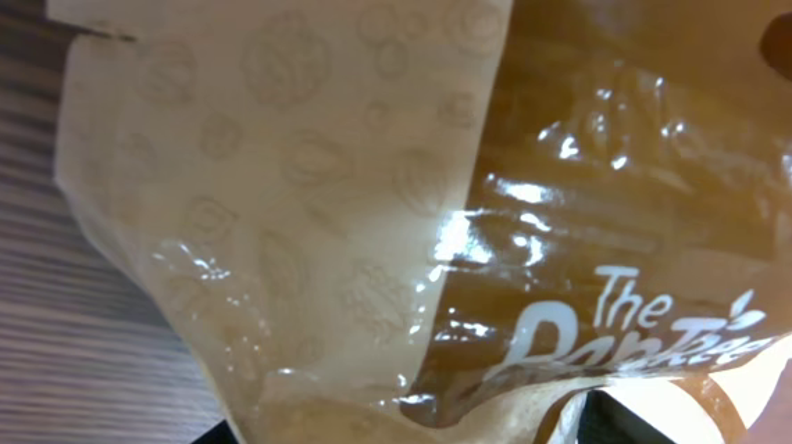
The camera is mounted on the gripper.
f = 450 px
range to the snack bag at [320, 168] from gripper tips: 2.4 inches
